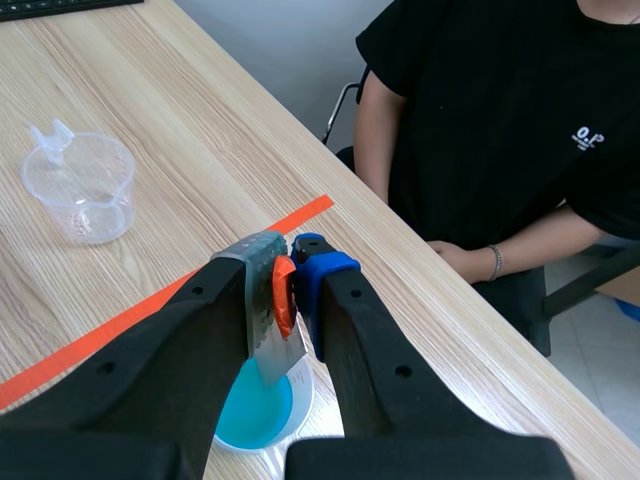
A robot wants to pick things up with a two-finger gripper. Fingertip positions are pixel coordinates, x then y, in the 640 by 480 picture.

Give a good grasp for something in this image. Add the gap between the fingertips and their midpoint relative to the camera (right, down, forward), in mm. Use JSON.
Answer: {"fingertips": [[102, 199], [144, 224]], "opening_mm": 51, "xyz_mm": [-202, -26, 387]}

